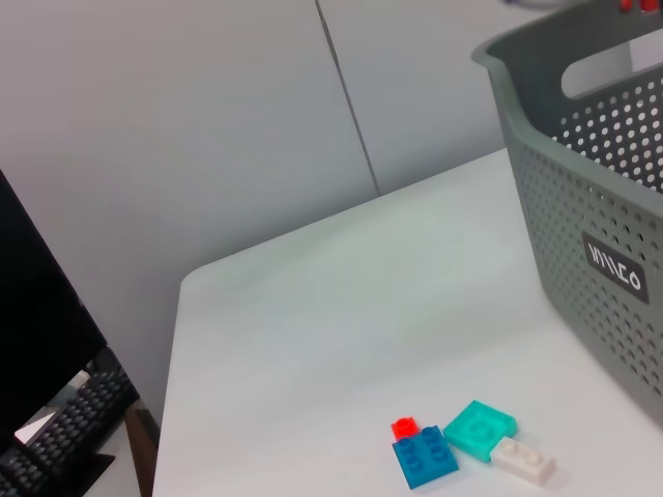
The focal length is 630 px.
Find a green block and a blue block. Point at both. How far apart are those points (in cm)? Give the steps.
Green block: pixel (480, 427), depth: about 39.3 cm
Blue block: pixel (425, 455), depth: about 38.7 cm
Gap across the image: about 3.8 cm
Depth gap = 39.3 - 38.7 = 0.6 cm
Straight-line distance = sqrt(gap across the image^2 + depth gap^2) = sqrt(3.8^2 + 0.6^2) = 3.8 cm
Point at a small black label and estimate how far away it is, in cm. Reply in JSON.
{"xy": [615, 266], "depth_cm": 32.3}
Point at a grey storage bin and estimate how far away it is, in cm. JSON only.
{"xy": [583, 249], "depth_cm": 35.7}
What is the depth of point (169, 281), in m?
0.815
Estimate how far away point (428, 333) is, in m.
0.515
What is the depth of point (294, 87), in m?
0.752
